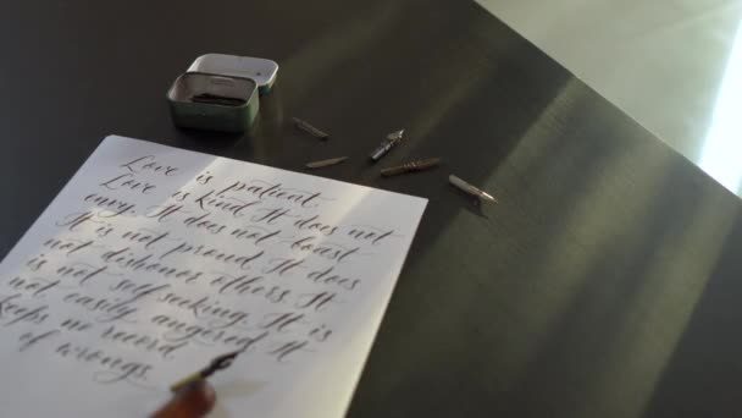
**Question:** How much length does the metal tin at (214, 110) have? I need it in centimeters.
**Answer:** about 6.0 centimeters

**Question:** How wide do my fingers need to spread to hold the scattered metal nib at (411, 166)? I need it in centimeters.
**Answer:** about 0.6 centimeters

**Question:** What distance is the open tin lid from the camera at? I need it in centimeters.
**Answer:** about 72.7 centimeters

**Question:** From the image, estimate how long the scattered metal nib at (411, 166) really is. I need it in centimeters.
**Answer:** about 3.9 centimeters

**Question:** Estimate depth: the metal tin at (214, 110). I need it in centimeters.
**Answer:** about 67.6 centimeters

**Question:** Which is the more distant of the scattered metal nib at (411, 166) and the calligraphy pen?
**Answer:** the scattered metal nib

